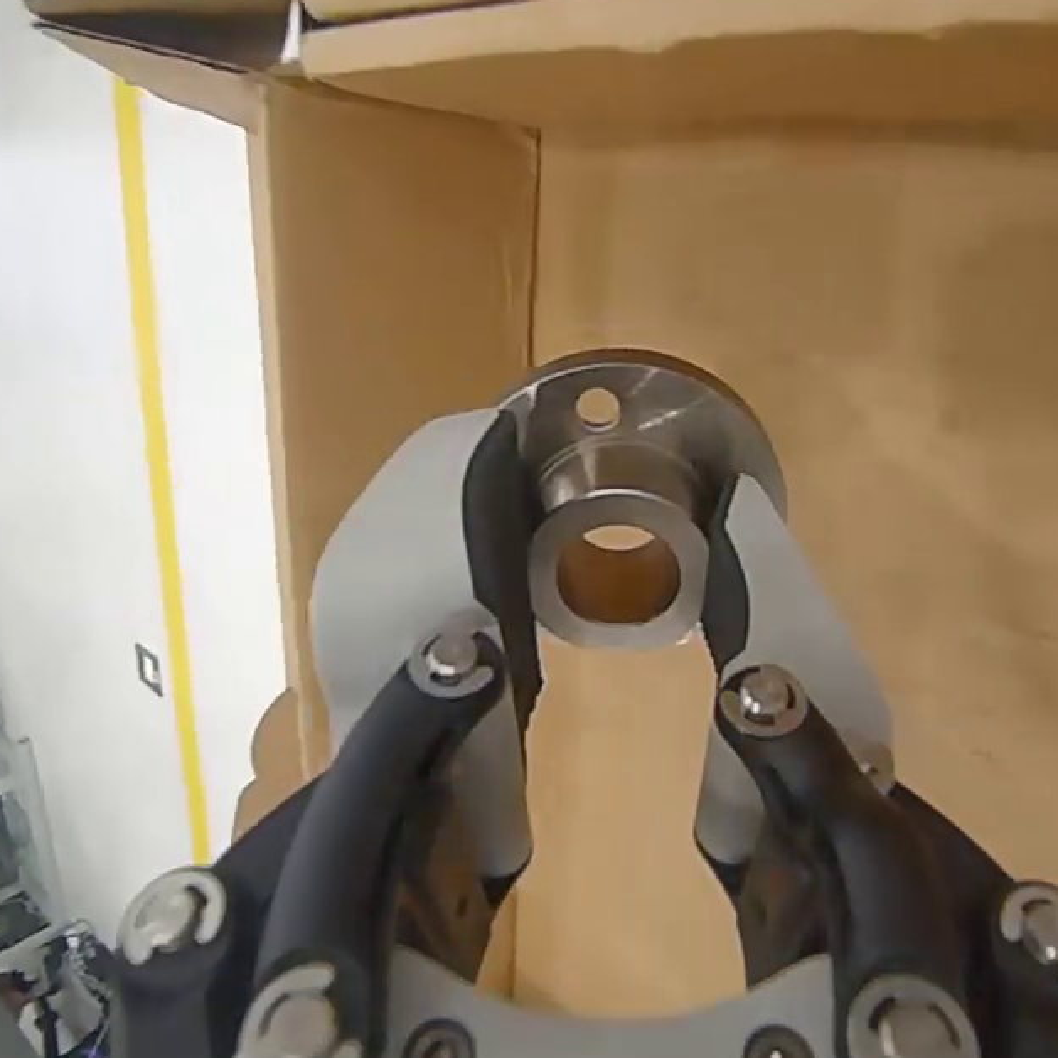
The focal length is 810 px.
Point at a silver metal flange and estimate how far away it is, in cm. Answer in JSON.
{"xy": [630, 442], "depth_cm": 12.3}
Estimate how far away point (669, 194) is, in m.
0.18
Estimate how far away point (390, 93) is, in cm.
15.4
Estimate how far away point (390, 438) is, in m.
0.20
